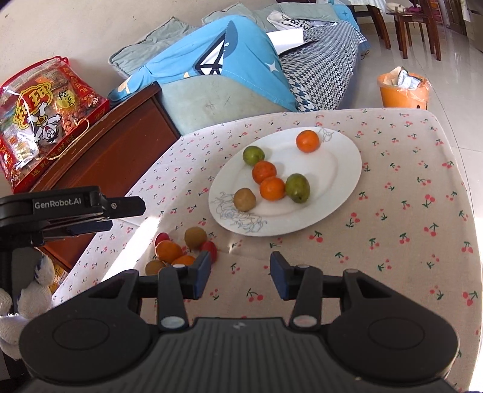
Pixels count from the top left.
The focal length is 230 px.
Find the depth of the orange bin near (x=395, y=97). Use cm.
52.1 centimeters
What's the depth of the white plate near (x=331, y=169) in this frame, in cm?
25.6 centimeters
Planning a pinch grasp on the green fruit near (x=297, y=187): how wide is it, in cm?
2.6 centimeters
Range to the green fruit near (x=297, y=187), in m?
0.229 meters
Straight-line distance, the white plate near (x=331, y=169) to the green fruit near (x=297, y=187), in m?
0.062 meters
